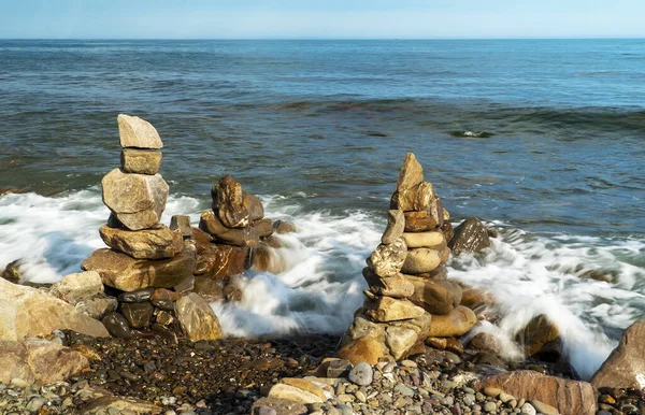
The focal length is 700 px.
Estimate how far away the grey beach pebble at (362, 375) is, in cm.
789.5
